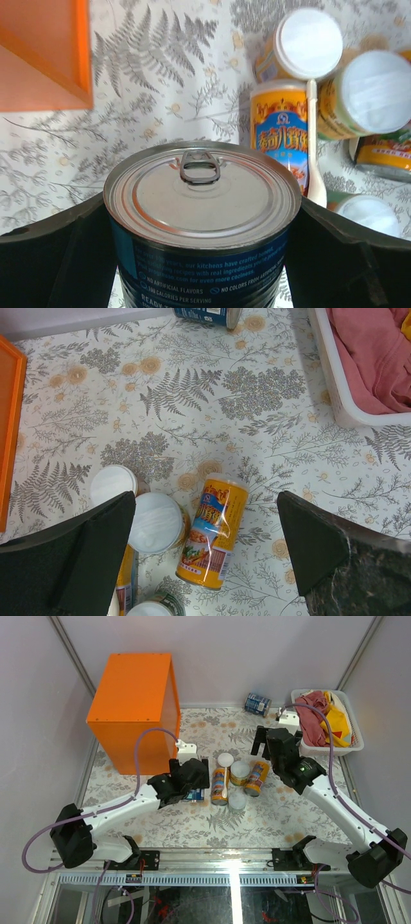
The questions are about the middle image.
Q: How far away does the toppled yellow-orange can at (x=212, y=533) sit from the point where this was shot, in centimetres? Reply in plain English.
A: The toppled yellow-orange can at (x=212, y=533) has a depth from the camera of 32.2 centimetres.
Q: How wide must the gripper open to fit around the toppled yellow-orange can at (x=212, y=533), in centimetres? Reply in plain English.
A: Width-wise, the toppled yellow-orange can at (x=212, y=533) comes in at 6.0 centimetres.
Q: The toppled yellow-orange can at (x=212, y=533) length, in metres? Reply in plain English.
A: The overall length of the toppled yellow-orange can at (x=212, y=533) works out to 0.139 metres.
